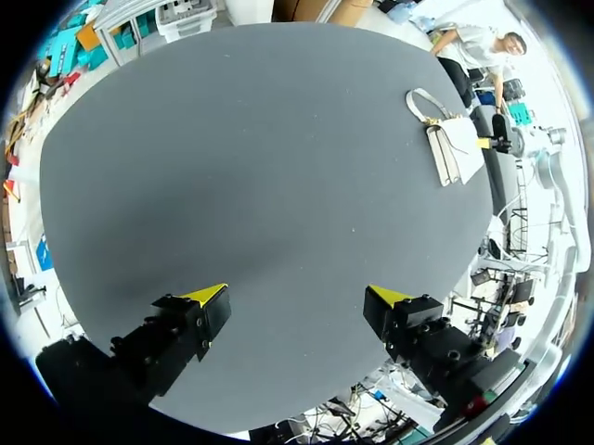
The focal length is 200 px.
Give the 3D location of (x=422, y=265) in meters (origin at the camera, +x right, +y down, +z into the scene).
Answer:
(0.241, 0.086, 0.314)

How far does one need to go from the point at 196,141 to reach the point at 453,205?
51.4cm

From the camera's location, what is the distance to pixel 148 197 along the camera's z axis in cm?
18.3

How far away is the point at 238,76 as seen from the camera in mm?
211

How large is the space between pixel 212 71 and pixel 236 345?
1.240 ft

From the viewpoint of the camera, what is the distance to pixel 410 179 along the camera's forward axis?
30.0 cm

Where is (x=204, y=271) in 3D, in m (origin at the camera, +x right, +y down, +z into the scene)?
(-0.106, 0.058, 0.205)

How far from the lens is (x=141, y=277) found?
0.585 feet

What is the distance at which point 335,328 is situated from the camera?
0.26m

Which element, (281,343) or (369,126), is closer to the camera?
(281,343)

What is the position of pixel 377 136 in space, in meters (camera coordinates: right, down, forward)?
(0.129, -0.135, 0.277)

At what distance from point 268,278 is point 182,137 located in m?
0.20

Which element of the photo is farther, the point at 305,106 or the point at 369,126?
the point at 369,126

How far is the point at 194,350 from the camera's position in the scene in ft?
0.20

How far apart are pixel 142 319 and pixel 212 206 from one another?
0.611 ft

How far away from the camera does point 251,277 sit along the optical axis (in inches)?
8.72

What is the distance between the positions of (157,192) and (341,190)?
233 mm

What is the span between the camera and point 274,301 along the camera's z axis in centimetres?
23.0

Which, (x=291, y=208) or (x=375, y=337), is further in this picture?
(x=375, y=337)

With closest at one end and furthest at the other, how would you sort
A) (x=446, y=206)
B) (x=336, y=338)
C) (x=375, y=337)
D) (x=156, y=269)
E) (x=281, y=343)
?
(x=156, y=269) → (x=281, y=343) → (x=336, y=338) → (x=375, y=337) → (x=446, y=206)

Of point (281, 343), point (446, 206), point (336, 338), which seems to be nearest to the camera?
point (281, 343)

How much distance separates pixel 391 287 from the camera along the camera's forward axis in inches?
11.34

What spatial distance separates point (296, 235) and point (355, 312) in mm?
155
